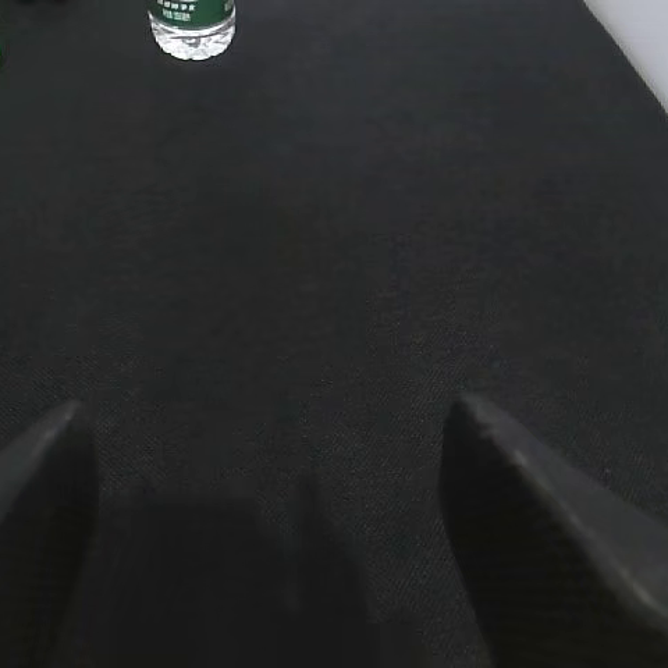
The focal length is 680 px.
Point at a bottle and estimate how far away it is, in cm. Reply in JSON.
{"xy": [191, 28], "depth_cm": 41.5}
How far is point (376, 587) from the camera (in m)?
0.249
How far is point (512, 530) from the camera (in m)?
0.094
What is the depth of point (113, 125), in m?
0.393
